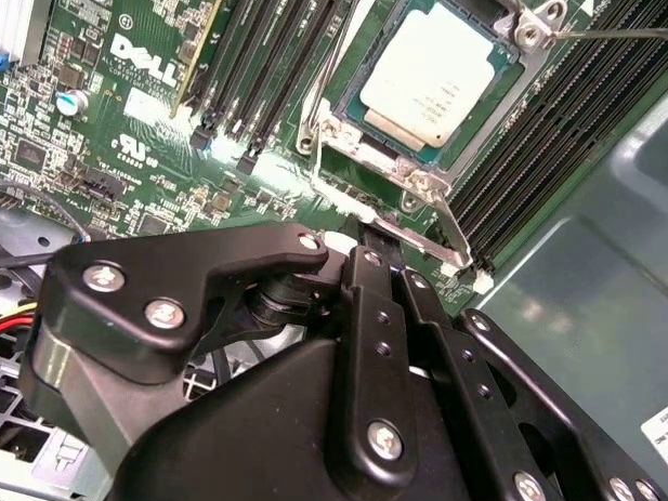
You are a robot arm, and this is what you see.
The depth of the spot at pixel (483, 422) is 77 mm.
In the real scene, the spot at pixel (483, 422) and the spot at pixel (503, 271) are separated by 156 mm, point to point.
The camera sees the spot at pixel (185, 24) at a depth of 163 mm.
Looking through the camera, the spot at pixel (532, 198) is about 200 mm away.
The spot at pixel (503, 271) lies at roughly 219 mm from the camera.
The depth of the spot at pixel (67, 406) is 74 mm.
